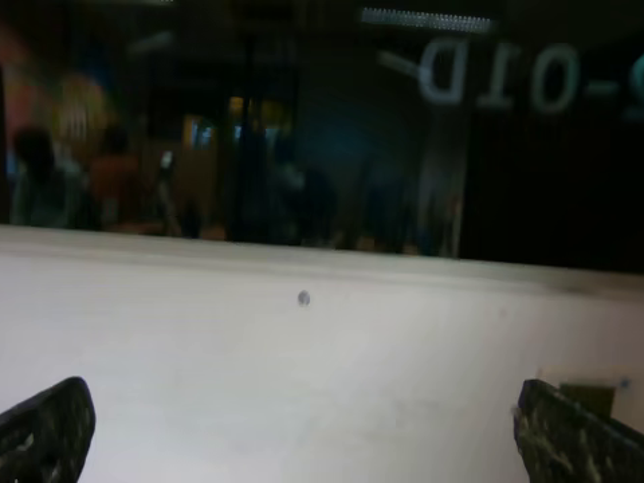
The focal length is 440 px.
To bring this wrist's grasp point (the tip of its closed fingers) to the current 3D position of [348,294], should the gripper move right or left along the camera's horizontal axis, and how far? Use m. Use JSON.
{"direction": "right", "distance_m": 0.039}

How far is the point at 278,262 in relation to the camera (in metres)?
0.606

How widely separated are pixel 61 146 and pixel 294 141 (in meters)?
0.339

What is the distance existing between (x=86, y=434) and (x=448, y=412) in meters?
0.627

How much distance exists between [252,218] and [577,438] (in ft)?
1.909

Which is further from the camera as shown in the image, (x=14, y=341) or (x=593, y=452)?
(x=14, y=341)

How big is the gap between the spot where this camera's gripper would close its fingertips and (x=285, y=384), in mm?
558

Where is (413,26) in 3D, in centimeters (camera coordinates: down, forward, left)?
(-29.9, 60.5, -12.7)

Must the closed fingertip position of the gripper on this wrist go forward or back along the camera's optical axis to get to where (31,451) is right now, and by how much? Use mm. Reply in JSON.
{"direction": "back", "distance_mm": 22}

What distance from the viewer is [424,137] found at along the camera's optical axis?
626 mm

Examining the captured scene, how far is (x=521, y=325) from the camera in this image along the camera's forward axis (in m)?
0.618

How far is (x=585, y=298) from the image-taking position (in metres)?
0.617

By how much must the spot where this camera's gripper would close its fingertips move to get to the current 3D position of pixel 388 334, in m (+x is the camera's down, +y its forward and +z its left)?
(0.097, 0.523, -0.097)

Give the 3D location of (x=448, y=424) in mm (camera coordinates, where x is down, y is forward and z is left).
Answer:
(266, 637, -184)

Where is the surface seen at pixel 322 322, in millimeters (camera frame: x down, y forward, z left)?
(114, 613, 0)

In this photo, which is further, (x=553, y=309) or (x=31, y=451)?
(x=553, y=309)

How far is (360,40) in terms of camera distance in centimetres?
60.6

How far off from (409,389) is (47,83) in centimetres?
67.8

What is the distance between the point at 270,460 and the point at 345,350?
0.665ft

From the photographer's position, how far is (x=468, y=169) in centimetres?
63.2

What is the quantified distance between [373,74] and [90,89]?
403 mm

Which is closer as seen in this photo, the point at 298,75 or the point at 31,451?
the point at 31,451

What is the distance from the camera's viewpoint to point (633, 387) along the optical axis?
24.71 inches

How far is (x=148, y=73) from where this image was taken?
1.982 ft

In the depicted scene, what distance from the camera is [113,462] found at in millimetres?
634
